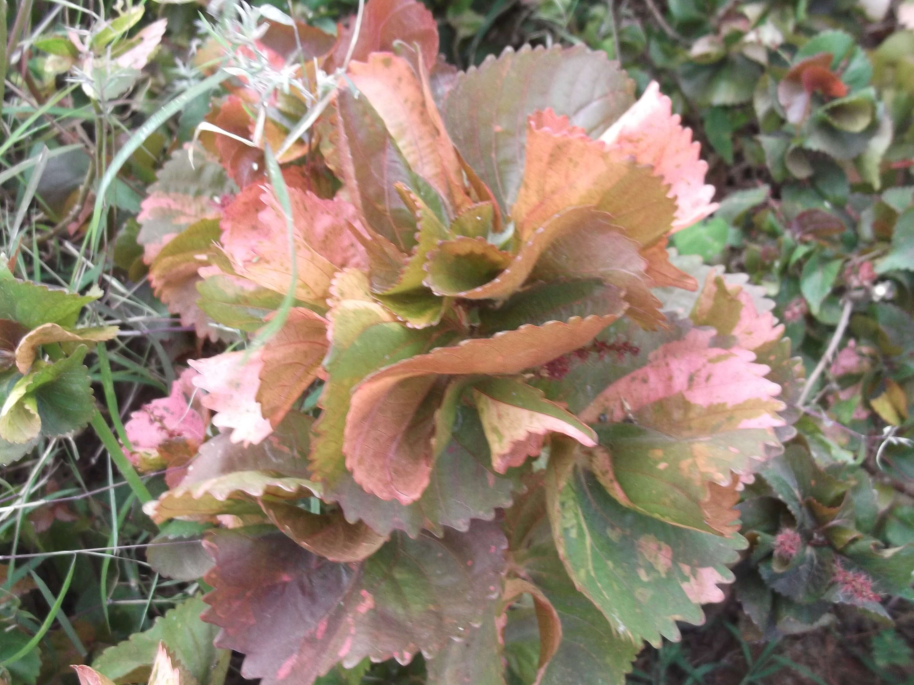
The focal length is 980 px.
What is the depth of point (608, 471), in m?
0.401
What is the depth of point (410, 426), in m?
0.379
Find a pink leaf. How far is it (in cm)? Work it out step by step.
Location: (690, 389)
Endpoints: (592, 401), (780, 387)
Size in the image = √((780 - 592)² + (401 - 387)²) = 189 px
Real size ≈ 7.8 cm
Depth = focal length · real size / size in the image = 980 · 7.8 / 189 = 40.4 cm
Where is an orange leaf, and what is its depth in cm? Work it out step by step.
Location: (413, 382)
Endpoints: (347, 461), (615, 315)
Size in the image = √((615 - 347)² + (461 - 315)²) = 305 px
Real size ≈ 11.2 cm
Depth = focal length · real size / size in the image = 980 · 11.2 / 305 = 36.0 cm
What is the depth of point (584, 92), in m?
0.441
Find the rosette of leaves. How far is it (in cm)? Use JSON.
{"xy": [16, 367], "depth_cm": 44.3}
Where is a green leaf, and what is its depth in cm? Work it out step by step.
Location: (347, 600)
Endpoints: (205, 617), (501, 581)
Size in the image = √((501 - 205)² + (617 - 581)²) = 298 px
Real size ≈ 12.0 cm
Depth = focal length · real size / size in the image = 980 · 12.0 / 298 = 39.5 cm
